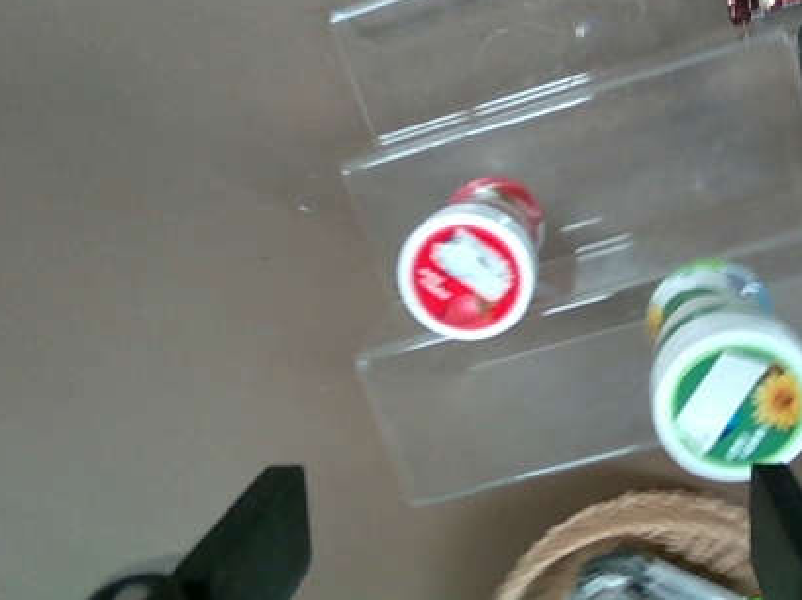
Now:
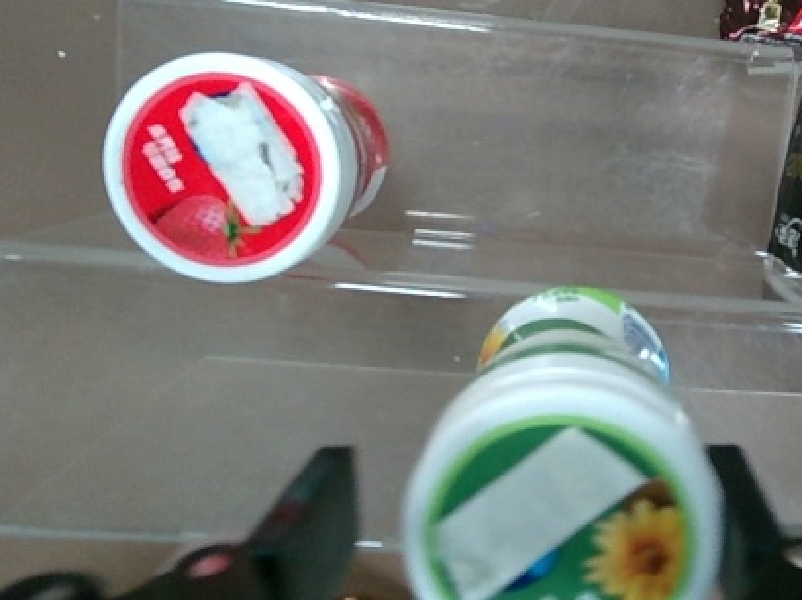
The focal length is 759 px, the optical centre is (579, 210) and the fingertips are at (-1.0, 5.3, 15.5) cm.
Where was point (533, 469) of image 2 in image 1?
[711, 379]
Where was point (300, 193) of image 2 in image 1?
[510, 275]
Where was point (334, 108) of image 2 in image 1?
[507, 219]
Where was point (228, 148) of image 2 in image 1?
[463, 266]
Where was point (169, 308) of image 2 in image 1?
[463, 357]
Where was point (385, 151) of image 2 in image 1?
[538, 208]
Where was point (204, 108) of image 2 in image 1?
[443, 250]
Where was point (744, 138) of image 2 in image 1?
[772, 100]
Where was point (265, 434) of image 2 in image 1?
[544, 407]
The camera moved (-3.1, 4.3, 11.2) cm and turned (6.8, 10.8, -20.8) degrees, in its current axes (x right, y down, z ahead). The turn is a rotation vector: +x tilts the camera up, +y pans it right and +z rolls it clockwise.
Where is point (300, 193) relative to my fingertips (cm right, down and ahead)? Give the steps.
Match in image 1: (510, 275)
Lens distortion: small
Without the rotation = (510, 275) rotated by (-6.8, -10.8, 20.8) degrees = (325, 312)
Disparity in y = 312 - 193 = 119 px
Pixels from centre = 312 - 210 = 102 px
Depth = (focal length × move down - pixels from centre × move ahead) / disparity = (759 × 4.3 - 102 × 11.2) / 119 = (3263.7 - 1142.4) / 119 = 2121.3 / 119 = 17.8 cm
Right of the camera = (x - centre x) × depth / focal length = (300 - 579) × 17.8 / 759 = -6.5 cm
Down from the camera = (y - centre y) × depth / focal length = (193 - 210) × 17.8 / 759 = -0.4 cm
Offset = (right, down, depth) - fingertips = (-6.5, -0.4, 17.8) - (-1.0, 5.3, 15.5) = (-5.5, -5.7, 2.3) cm
Is that point where the fingertips would close? no
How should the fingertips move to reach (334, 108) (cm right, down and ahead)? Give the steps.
Match in image 1: (507, 219)
Lens distortion: small
Without the rotation = (507, 219) rotated by (-6.8, -10.8, 20.8) degrees = (345, 256)
Disparity in y = 256 - 108 = 148 px
Pixels from centre = 256 - 210 = 46 px
Depth = (focal length × move down - pixels from centre × move ahead) / disparity = (759 × 4.3 - 46 × 11.2) / 148 = (3263.7 - 515.2) / 148 = 2748.5 / 148 = 18.6 cm
Right of the camera = (x - centre x) × depth / focal length = (334 - 579) × 18.6 / 759 = -6.0 cm
Down from the camera = (y - centre y) × depth / focal length = (108 - 210) × 18.6 / 759 = -2.5 cm
Offset = (right, down, depth) - fingertips = (-6.0, -2.5, 18.6) - (-1.0, 5.3, 15.5) = (-5.0, -7.8, 3.1) cm
Is that point where the fingertips would close? no
